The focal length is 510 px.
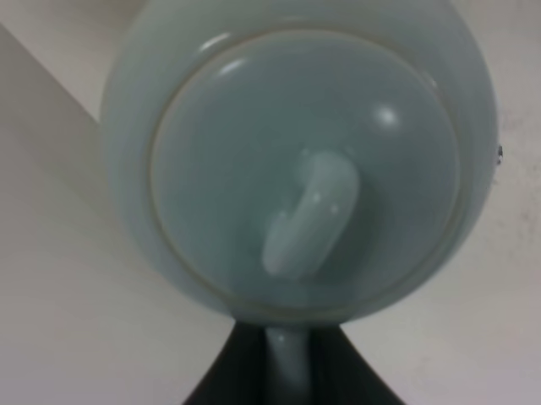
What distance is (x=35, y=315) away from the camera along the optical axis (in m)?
0.311

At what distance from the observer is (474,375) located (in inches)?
13.47

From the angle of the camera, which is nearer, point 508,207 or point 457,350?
point 508,207

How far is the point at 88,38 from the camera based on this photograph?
249 mm

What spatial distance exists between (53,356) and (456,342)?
251mm

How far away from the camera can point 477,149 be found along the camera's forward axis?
0.705 ft

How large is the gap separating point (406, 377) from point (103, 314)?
21.0 centimetres

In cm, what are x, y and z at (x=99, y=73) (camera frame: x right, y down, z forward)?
(-8.7, -6.5, 26.4)

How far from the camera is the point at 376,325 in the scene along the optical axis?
0.336m

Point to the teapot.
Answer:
(296, 126)

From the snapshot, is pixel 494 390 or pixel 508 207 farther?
pixel 494 390

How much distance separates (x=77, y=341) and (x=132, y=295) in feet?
0.151

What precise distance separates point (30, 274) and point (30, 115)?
3.68 inches

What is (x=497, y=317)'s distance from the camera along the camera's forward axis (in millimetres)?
303

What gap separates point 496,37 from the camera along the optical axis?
18.5 cm

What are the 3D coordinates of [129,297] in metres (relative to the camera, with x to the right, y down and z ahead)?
(-0.085, 0.059, 0.314)

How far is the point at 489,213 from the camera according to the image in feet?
0.819
